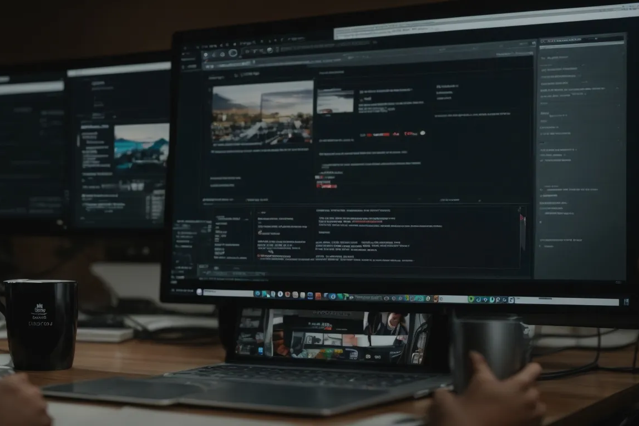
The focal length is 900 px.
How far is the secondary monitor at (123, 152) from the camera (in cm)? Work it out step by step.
Edge pixels: (118, 56), (122, 231)
True span: about 28.8 cm
Span in the image = sqrt((122 - 118)^2 + (231 - 56)^2) = 175 px
Distance = focal length * true span / span in the image = 900 * 28.8 / 175 = 148.1 cm
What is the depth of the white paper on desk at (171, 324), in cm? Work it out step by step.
Edge pixels: (126, 322), (217, 322)
True span: about 15.0 cm
Span in the image = 217 - 126 = 91 px
Distance = focal length * true span / span in the image = 900 * 15.0 / 91 = 148.4 cm
